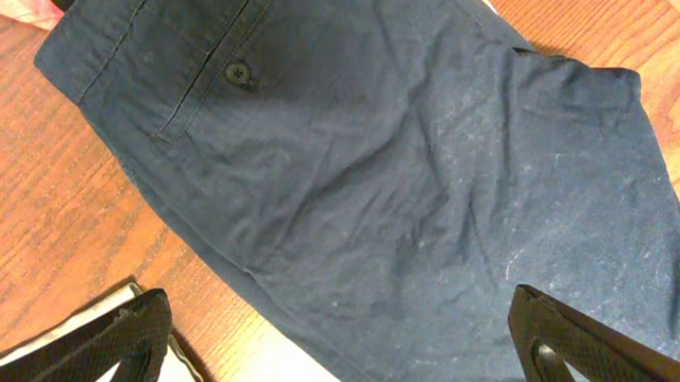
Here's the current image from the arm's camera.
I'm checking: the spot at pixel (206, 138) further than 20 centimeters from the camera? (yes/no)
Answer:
yes
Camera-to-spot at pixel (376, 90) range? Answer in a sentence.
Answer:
It's 24.3 centimeters away.
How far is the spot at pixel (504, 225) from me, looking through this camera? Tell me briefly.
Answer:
Around 25.3 centimeters.
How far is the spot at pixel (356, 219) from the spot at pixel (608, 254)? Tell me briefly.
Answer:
19.3 centimeters
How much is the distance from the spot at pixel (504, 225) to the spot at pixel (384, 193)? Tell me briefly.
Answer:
Somewhere around 9.2 centimeters.
